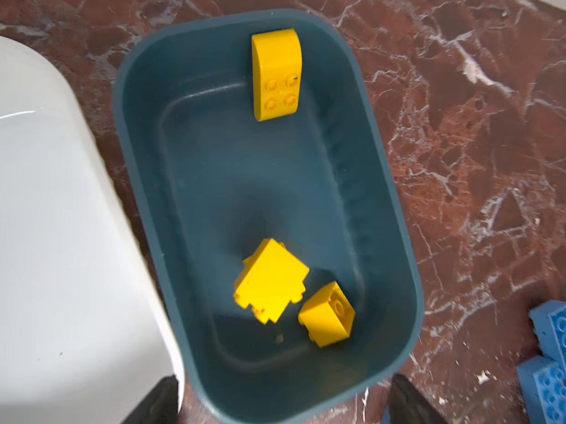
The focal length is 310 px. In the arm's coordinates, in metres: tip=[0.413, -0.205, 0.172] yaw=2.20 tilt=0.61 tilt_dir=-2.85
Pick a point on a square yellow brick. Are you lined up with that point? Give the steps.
Square yellow brick: pixel (267, 285)
Spot straight below the gripper: (234, 309)
Error right in the image ≈ 0.015 m
Error up in the image ≈ 0.022 m
Image right, in the arm's axes = (cos(yaw), sin(yaw)) = (cos(2.20), sin(2.20)) = (-0.589, 0.808)
Image up, in the arm's axes = (-sin(yaw), cos(yaw)) = (-0.808, -0.589)
Move = error right × image right + error up × image up = 0.015 × (-0.589, 0.808) + 0.022 × (-0.808, -0.589) = (-0.027, -0.001) m
Goal = tip + move = (0.413, -0.205) + (-0.027, -0.001) = (0.386, -0.206) m
Length of the move = √((-0.027)² + (-0.001)²) = 0.027 m
Lined up (within 0.02 m)? 0.027 ≥ 0.02, so no
